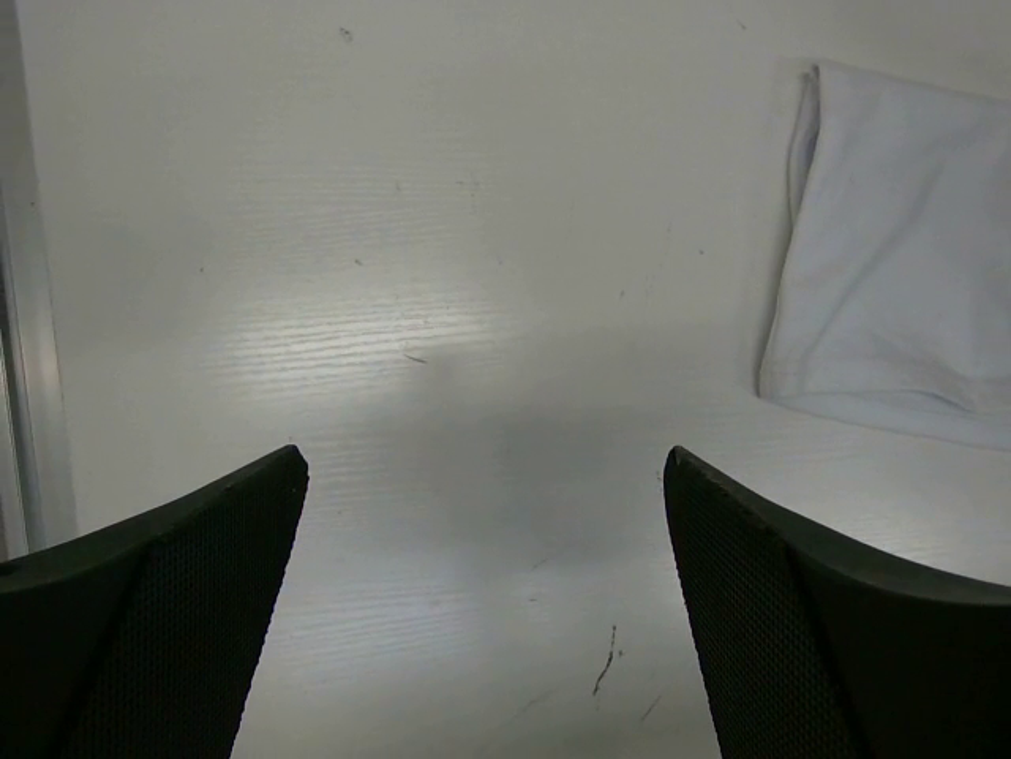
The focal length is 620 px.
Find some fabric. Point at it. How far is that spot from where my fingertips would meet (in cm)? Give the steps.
Where the fingertips would meet: pixel (480, 455), depth ≈ 14.9 cm
Fabric: pixel (890, 339), depth ≈ 35.1 cm
Forward = object depth − fingertip depth = 35.1 − 14.9 = 20.2 cm
Right of the fingertips ≈ 22.5 cm
Down from the fingertips ≈ -4.3 cm
Straight-line distance = √(forward² + right² + down²) = √(20.2² + 22.5² + (-4.3)²) = 30.5 cm
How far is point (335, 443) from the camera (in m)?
0.318
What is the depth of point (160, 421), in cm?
30.8
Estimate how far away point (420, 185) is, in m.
0.319
